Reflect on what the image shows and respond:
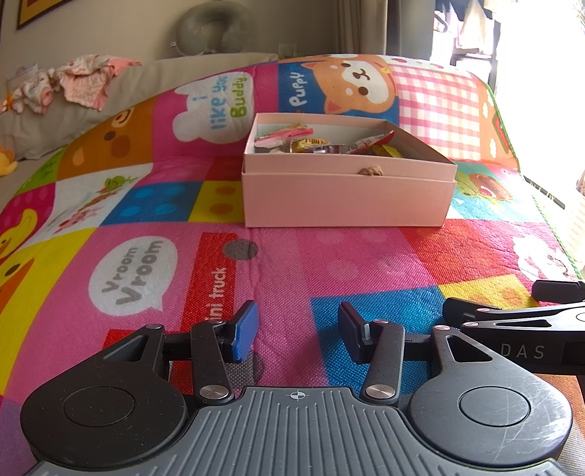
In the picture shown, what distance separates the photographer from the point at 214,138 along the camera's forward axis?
0.392 metres

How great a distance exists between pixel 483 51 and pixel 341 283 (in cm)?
285.3

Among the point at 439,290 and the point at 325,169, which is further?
the point at 325,169

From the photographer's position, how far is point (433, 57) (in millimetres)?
841

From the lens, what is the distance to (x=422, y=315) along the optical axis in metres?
0.168

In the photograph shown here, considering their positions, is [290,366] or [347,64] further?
[347,64]

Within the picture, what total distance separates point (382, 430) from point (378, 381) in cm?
1.9

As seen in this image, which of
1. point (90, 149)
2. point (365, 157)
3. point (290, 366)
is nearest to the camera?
point (290, 366)

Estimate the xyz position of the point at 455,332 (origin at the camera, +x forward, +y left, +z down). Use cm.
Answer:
(8.5, -5.8, 3.4)

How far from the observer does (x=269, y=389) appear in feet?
0.201

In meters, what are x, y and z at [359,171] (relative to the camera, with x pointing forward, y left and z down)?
(0.224, -0.055, -0.055)

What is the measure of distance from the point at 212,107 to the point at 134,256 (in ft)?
0.931

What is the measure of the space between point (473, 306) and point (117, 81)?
3.980 feet

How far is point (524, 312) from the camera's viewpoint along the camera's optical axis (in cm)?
10.4

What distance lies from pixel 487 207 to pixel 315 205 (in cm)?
25.9

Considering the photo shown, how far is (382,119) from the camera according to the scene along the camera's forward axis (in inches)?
15.99

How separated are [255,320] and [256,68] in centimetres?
42.8

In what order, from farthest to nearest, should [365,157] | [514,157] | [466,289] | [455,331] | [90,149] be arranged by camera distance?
[514,157], [90,149], [365,157], [466,289], [455,331]

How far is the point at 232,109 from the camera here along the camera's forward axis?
0.387 meters

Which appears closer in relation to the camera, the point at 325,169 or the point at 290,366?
the point at 290,366

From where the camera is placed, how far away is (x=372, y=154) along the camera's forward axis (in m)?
0.330

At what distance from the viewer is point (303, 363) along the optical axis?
0.140m

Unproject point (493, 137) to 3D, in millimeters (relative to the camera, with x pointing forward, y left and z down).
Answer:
(449, -417, -212)
